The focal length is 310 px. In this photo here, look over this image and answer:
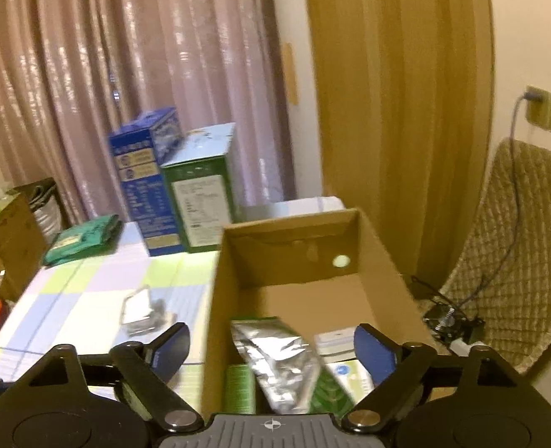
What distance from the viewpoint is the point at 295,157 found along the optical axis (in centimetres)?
146.5

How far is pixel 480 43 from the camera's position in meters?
0.580

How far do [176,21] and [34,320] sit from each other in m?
1.363

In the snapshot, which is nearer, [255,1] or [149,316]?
[149,316]

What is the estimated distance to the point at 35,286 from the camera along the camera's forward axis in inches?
23.53

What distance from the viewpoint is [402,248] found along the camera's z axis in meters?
0.884

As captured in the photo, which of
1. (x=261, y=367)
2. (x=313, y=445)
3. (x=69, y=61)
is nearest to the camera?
(x=313, y=445)

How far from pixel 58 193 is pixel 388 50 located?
173.9 cm

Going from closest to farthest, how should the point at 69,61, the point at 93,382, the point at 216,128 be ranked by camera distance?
1. the point at 93,382
2. the point at 216,128
3. the point at 69,61

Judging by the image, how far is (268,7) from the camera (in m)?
1.183

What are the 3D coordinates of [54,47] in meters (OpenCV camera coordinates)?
(-1.143, -0.967, 1.142)

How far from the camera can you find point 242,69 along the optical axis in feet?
4.347

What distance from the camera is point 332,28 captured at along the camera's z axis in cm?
58.4

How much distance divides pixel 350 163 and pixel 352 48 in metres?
0.280

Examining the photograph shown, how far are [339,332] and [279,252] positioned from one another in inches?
6.37

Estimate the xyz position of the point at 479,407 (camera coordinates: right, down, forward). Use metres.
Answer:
(0.046, 0.039, 0.049)

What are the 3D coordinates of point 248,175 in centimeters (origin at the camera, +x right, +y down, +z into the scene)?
(-13.5, -24.9, 158.4)

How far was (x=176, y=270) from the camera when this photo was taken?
1.965 feet

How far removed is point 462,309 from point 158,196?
0.840 metres

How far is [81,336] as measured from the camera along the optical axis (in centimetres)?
46.2

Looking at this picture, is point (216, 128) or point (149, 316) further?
point (216, 128)

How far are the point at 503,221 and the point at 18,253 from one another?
1.779m

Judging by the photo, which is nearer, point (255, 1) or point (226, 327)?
point (226, 327)
